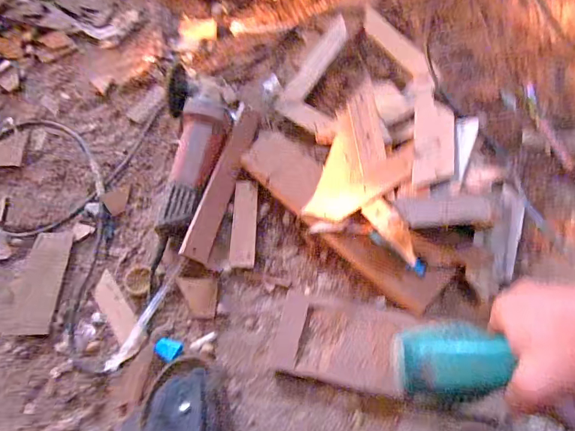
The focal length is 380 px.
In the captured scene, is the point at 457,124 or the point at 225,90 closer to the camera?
the point at 457,124

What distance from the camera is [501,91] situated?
0.631 m

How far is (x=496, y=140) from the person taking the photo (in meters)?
0.593

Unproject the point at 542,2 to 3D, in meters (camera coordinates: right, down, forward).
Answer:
(0.503, -0.418, 0.705)

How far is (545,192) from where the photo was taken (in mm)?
553

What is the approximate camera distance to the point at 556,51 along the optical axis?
2.157ft

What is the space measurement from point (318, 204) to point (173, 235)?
21.1 centimetres

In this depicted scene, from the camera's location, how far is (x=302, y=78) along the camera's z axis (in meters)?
0.688

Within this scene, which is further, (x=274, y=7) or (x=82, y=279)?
(x=274, y=7)

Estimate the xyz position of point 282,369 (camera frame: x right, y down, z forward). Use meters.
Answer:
(-0.005, 0.204, 0.499)

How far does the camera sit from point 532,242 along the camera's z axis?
526 mm

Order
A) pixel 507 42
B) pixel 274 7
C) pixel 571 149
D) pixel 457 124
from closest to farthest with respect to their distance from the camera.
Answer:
1. pixel 457 124
2. pixel 571 149
3. pixel 507 42
4. pixel 274 7

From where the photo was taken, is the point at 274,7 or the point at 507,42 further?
the point at 274,7

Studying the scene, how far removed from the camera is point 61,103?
2.359 ft

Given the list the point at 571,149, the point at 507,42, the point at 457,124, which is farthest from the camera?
the point at 507,42

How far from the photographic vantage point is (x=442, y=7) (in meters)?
0.723

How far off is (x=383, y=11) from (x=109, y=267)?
0.657m

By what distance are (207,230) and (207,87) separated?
24.1cm

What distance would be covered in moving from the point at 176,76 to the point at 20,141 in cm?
29.5

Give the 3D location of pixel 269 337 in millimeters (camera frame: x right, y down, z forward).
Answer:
(-23, 168, 521)

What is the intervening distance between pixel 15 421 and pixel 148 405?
0.599ft

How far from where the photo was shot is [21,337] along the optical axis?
0.568m

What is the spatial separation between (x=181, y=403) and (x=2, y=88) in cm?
64.7
